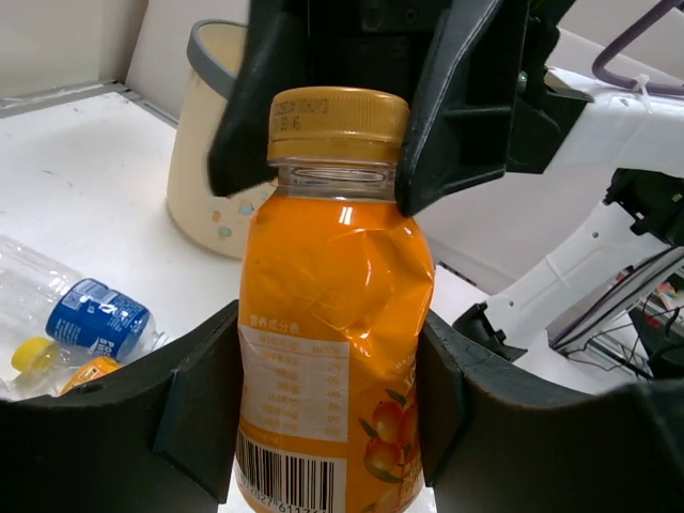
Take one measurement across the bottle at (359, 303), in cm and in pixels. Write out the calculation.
Physical span ≈ 4.9 cm
Edge pixels: (240, 296), (427, 307)
Apparent span = √((427 - 240)² + (307 - 296)²) = 187 px
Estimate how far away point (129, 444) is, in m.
0.062
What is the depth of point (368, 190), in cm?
10.7
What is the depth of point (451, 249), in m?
0.852
